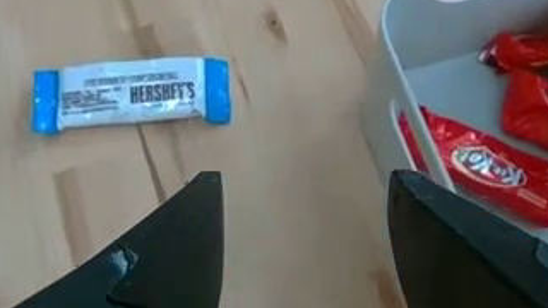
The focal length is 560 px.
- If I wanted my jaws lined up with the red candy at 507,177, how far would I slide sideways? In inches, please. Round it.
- right by 4in
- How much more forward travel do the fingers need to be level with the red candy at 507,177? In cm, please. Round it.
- 13cm
